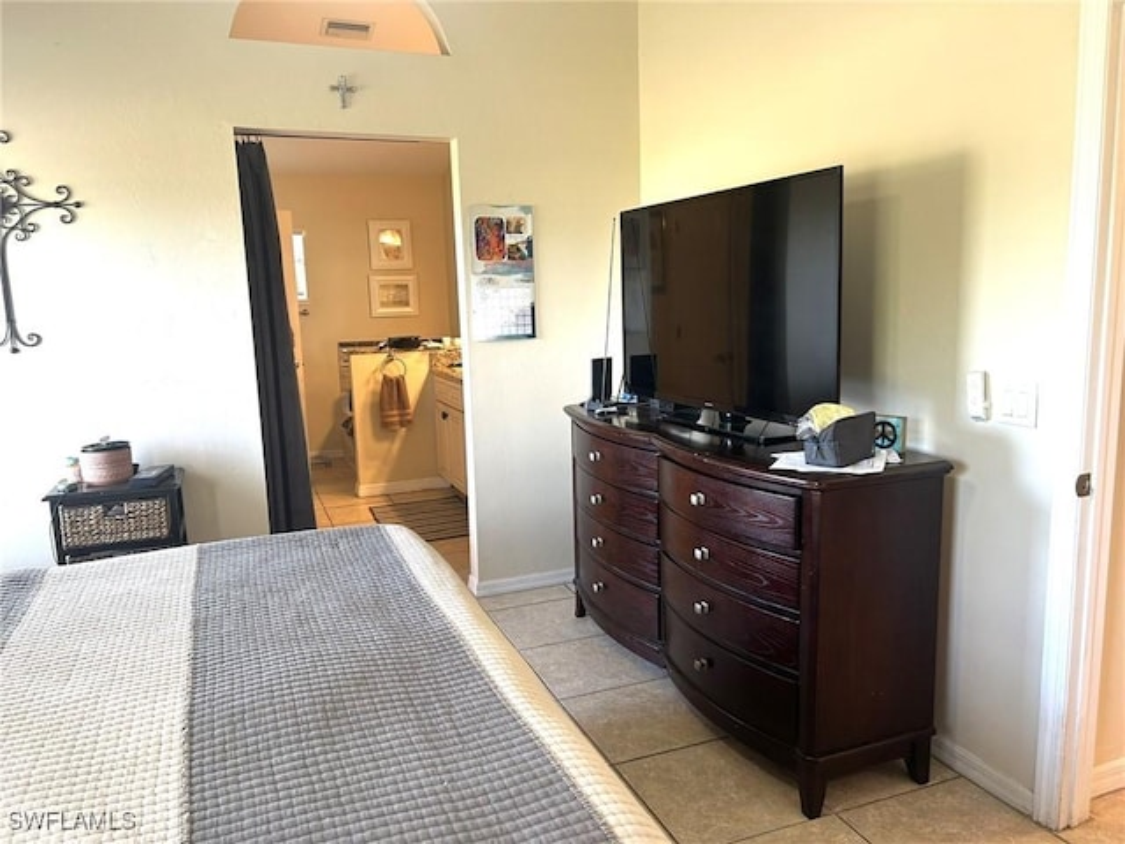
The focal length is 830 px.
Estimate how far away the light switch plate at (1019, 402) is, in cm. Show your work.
Opposite edges: (1016, 377), (1016, 426)
True size ≈ 12.2 cm
Apparent size = 426 − 377 = 49 px
Distance from the camera = focal length × true size ÷ apparent size = 830 × 12.2 ÷ 49 = 206.7 cm
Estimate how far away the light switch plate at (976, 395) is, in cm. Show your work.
Opposite edges: (977, 370), (979, 421)
True size ≈ 13.5 cm
Apparent size = √((979 − 977)² + (421 − 370)²) = 51 px
Distance from the camera = focal length × true size ÷ apparent size = 830 × 13.5 ÷ 51 = 219.7 cm
